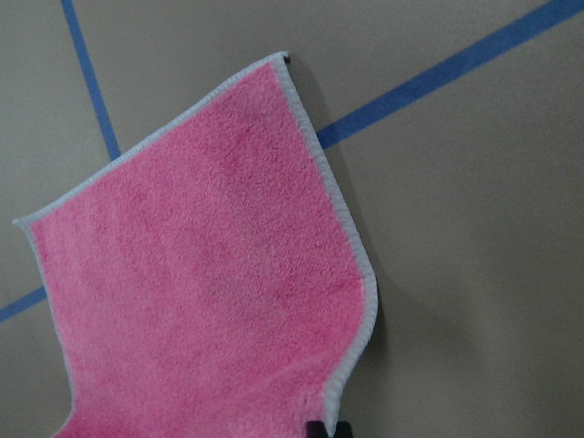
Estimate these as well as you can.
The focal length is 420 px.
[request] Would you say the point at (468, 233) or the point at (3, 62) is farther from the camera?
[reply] the point at (3, 62)
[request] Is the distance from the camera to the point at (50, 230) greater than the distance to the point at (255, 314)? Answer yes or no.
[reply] yes
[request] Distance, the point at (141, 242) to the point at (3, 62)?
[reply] approximately 21.2 centimeters
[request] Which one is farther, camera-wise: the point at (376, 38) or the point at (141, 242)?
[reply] the point at (141, 242)
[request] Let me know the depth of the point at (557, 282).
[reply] approximately 17.1 centimeters
